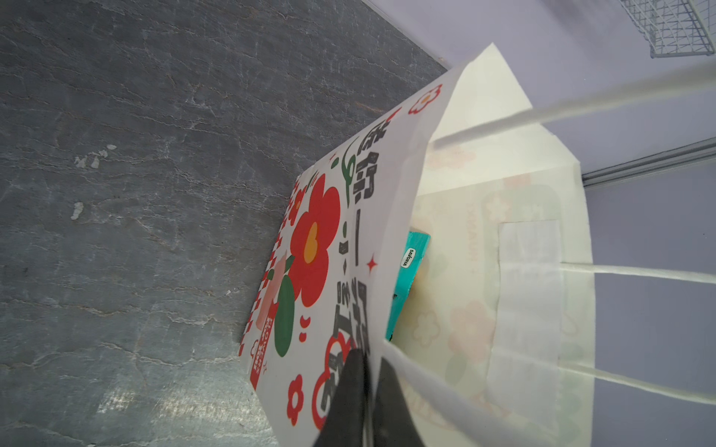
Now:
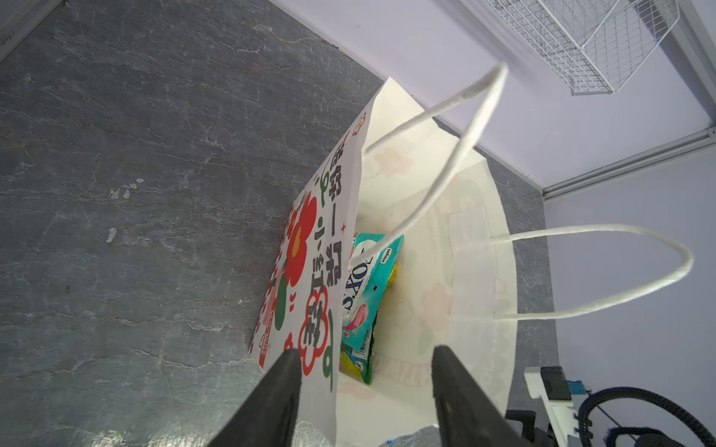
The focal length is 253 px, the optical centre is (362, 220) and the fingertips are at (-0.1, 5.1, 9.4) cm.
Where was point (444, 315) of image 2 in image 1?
[483, 344]
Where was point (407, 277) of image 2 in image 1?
[432, 286]
